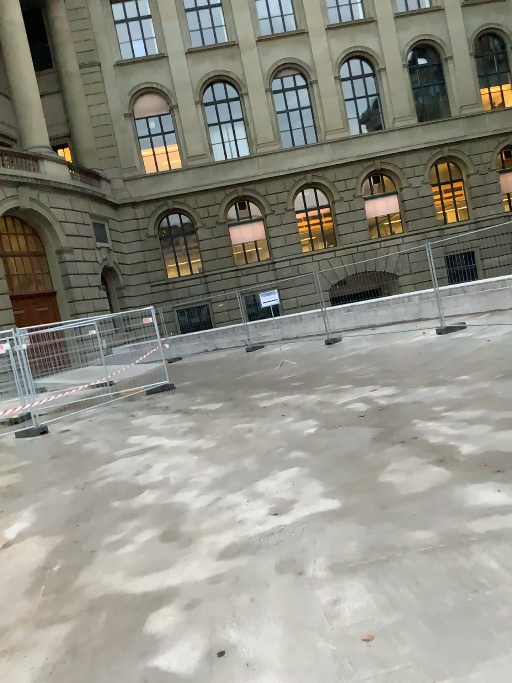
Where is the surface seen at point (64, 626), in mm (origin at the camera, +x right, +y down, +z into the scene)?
(-983, 1509, 2918)

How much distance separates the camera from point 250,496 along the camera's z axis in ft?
14.3

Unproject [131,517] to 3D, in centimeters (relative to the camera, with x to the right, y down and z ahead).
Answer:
(-96, 143, 440)

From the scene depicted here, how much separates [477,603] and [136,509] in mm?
2913

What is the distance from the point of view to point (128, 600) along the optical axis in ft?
10.0

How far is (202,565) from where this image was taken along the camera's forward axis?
3279 mm

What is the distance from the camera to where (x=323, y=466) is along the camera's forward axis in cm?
475

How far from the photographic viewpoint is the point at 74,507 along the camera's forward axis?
4973 millimetres

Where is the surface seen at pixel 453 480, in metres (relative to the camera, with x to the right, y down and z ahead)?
(1.34, 0.98, 3.81)

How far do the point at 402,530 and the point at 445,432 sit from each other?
1.97 metres

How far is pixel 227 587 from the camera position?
295cm

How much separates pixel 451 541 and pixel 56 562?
255 centimetres

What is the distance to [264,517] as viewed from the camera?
12.7ft

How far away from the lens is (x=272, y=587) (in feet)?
9.34

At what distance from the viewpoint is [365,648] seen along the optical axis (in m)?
2.21
